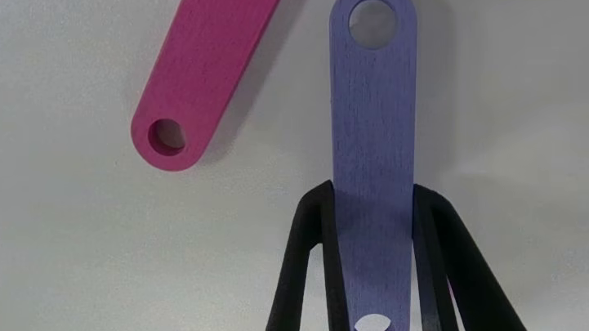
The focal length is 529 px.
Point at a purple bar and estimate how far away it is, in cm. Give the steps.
Location: (372, 154)
Edge pixels: (332, 170), (413, 170)
Size in pixels = 413 - 332 = 81 px
Real size ≈ 1.7 cm
Distance from the camera = focal length × real size / size in pixels = 529 × 1.7 / 81 = 11.1 cm
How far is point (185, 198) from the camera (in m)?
0.138
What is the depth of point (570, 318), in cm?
14.8
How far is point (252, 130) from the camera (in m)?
0.130
